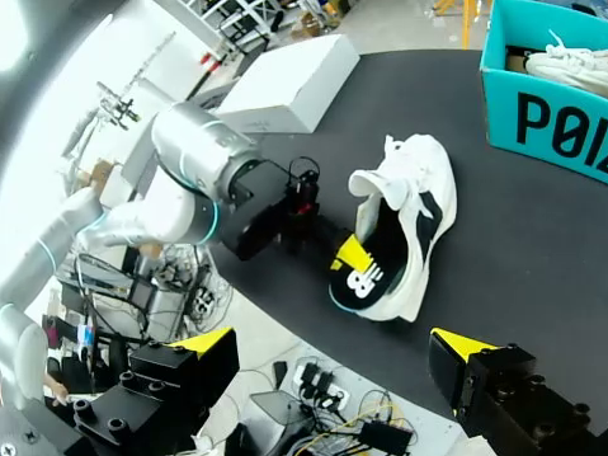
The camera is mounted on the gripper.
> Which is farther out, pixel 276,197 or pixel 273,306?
pixel 273,306
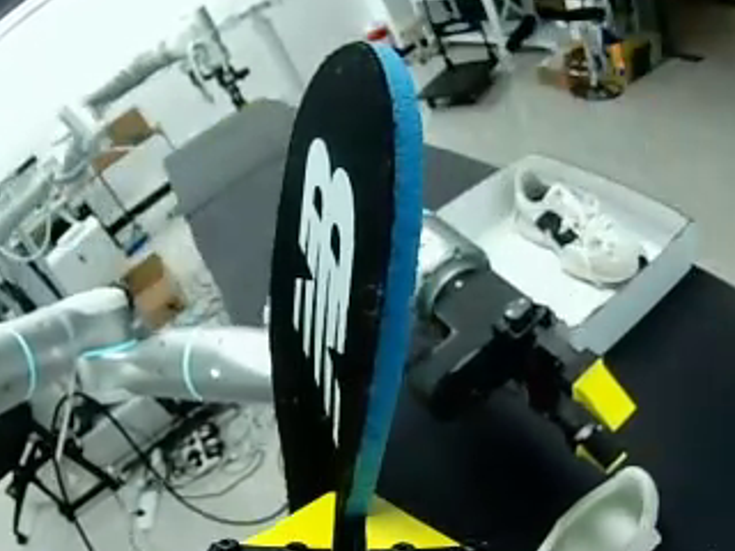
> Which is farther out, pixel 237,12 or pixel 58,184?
pixel 237,12
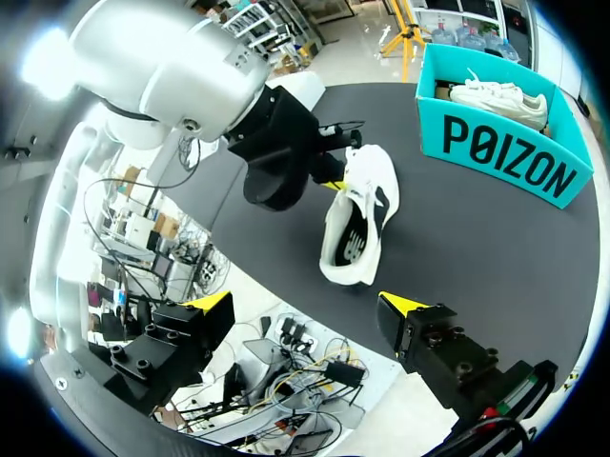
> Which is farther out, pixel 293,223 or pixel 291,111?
pixel 293,223
